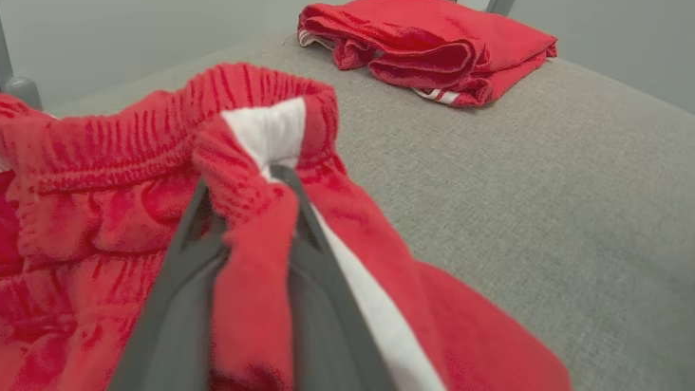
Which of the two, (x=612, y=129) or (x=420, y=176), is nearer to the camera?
(x=420, y=176)

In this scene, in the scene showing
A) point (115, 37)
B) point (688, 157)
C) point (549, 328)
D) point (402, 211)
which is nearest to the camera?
point (549, 328)

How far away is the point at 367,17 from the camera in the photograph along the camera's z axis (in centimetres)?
39.2

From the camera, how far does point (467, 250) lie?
0.824 feet

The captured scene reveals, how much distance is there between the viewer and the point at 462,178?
29.5cm

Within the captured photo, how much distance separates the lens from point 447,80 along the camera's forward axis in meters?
0.350

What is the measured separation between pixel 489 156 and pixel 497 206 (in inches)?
1.92

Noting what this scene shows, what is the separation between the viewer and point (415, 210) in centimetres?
26.3

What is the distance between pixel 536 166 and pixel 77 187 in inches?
11.16

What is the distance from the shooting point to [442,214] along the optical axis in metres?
0.266

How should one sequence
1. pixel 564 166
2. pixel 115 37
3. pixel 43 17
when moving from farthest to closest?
1. pixel 115 37
2. pixel 43 17
3. pixel 564 166

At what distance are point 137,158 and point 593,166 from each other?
314mm

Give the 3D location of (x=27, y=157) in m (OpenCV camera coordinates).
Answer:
(-0.092, -0.010, 0.120)

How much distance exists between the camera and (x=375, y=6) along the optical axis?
1.395ft

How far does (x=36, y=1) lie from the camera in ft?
1.464

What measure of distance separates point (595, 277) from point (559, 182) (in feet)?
0.245

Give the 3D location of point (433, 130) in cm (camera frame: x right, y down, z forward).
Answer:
(5.7, -4.4, 32.8)

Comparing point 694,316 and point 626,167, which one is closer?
point 694,316

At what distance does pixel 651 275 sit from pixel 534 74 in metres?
0.222

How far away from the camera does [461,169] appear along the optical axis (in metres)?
0.302

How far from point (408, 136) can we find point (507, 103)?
0.112 meters

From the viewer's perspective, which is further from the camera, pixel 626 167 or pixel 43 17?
pixel 43 17

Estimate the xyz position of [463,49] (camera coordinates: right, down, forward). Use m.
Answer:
(0.081, -0.102, 0.336)
